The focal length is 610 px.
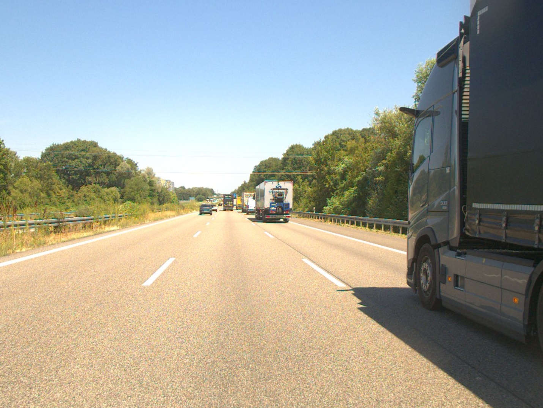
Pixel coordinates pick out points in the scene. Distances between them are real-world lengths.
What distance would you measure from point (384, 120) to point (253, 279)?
39.0 m

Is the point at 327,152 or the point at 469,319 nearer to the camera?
the point at 469,319

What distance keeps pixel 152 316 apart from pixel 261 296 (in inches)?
98.3

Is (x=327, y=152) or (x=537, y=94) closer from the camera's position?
(x=537, y=94)

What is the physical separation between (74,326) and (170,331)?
1.26 m

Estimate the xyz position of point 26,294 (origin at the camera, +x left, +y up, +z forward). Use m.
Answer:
(4.14, -1.46, 10.17)

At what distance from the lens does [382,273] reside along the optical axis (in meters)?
14.2

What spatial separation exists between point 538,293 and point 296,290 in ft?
17.9

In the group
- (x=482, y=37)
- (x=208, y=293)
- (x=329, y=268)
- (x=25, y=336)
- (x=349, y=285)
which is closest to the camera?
(x=25, y=336)

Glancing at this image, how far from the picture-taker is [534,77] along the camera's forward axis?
6.36 meters

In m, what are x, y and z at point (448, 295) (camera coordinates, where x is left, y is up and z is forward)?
(-2.44, -1.21, 8.59)

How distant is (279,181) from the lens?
54.2 meters

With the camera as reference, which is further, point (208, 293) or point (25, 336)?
point (208, 293)

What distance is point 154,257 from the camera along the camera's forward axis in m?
17.7

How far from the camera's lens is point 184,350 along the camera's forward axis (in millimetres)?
6452

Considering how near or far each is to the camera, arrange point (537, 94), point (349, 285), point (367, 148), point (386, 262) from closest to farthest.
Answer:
1. point (537, 94)
2. point (349, 285)
3. point (386, 262)
4. point (367, 148)

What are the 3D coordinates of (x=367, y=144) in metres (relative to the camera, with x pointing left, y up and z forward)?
(-8.95, 5.28, 57.57)

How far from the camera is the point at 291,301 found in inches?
390

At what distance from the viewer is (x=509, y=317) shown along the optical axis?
22.2ft

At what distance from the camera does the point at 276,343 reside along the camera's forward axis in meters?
6.81

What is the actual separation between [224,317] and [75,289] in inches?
151

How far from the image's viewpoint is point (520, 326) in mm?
6527

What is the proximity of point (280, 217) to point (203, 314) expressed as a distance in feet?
149
